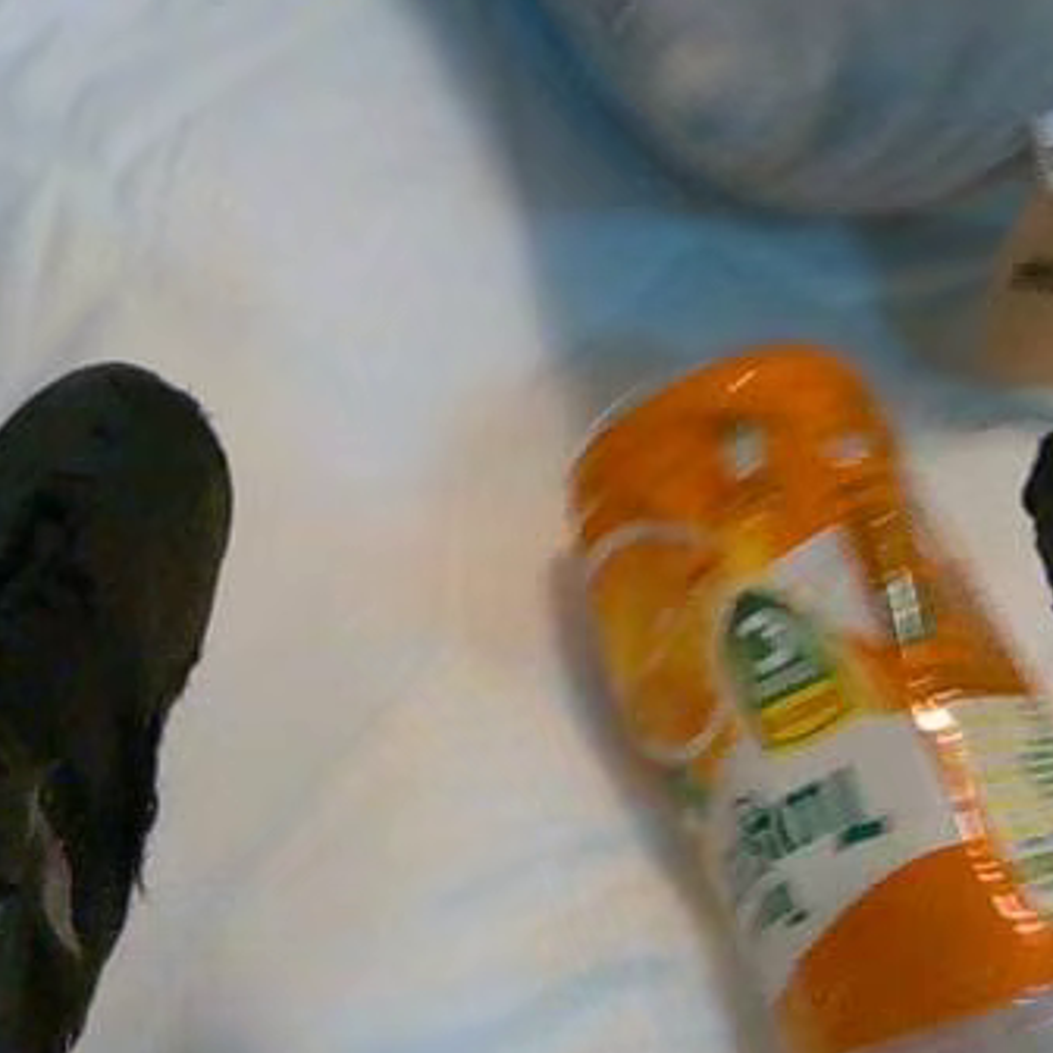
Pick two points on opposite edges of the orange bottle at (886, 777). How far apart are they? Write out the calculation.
Real size: about 5.3 cm
Opposite edges: (704, 866), (1042, 702)
Size in pixels = sqrt((1042 - 704)^2 + (866 - 702)^2) = 376 px
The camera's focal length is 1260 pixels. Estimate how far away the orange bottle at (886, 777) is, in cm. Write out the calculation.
Depth = focal length * real size / size in pixels = 1260 * 5.3 / 376 = 17.8 cm
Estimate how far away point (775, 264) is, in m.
0.294
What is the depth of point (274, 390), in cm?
25.7
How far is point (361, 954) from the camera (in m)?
0.194
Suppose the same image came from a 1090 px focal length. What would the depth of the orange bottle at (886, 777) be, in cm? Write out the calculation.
Depth = focal length * real size / size in pixels = 1090 * 5.3 / 376 = 15.4 cm
